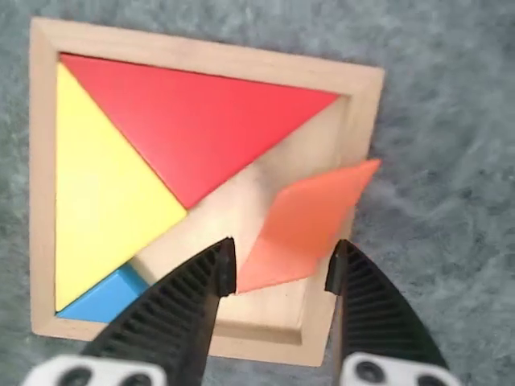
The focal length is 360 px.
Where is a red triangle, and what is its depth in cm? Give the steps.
Position in the image: (193, 120)
Opposite edges: (181, 202), (199, 74)
Size in pixels = √((199 - 181)² + (202 - 74)²) = 129 px
Real size ≈ 4.6 cm
Distance = focal length · real size / size in pixels = 360 · 4.6 / 129 = 12.8 cm
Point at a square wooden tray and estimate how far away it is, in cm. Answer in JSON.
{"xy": [201, 53], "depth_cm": 12.3}
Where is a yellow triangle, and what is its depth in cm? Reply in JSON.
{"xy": [105, 185], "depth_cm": 13.4}
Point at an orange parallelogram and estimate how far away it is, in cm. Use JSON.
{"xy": [301, 221], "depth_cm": 12.9}
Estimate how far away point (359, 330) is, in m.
0.087
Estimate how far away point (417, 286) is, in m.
0.153
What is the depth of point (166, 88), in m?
0.125
